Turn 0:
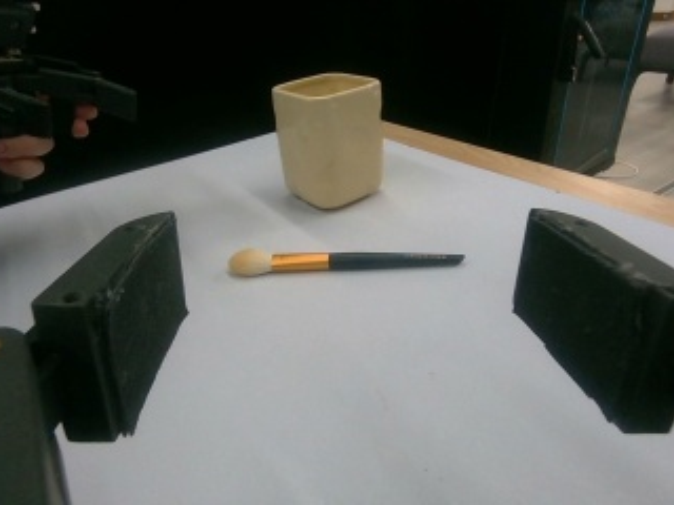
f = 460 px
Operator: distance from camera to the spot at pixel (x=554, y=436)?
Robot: 22.3 centimeters
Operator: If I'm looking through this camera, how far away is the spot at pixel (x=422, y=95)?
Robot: 124.7 centimeters
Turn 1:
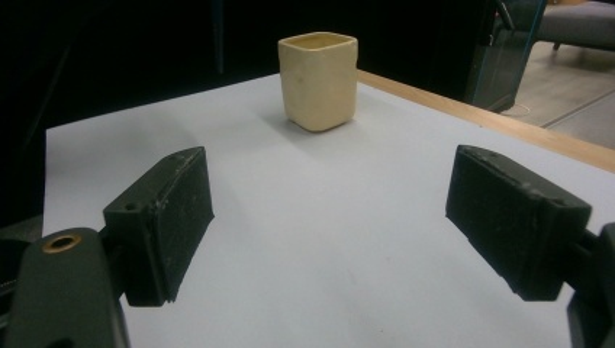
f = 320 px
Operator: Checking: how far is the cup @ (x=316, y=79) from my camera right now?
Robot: 37.9 centimeters
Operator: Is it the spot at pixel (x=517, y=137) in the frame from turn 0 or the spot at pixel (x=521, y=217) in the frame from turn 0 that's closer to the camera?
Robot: The spot at pixel (x=521, y=217) in the frame from turn 0
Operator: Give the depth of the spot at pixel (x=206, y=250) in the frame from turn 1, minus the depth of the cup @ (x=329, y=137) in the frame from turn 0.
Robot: -13.9 centimeters
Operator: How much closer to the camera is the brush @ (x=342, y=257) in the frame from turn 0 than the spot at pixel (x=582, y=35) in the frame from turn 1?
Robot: 175.8 centimeters
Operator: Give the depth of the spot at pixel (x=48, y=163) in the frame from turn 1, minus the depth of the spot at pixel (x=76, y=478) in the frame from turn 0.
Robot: 19.0 centimeters
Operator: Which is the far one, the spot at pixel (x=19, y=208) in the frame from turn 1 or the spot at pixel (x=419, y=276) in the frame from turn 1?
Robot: The spot at pixel (x=19, y=208) in the frame from turn 1
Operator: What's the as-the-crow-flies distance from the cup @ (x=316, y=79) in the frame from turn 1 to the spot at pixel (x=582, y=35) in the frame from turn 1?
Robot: 266.4 centimeters
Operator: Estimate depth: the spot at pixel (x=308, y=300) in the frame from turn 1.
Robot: 21.9 centimeters
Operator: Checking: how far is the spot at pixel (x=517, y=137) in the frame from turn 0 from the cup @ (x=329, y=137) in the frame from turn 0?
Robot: 126.9 centimeters
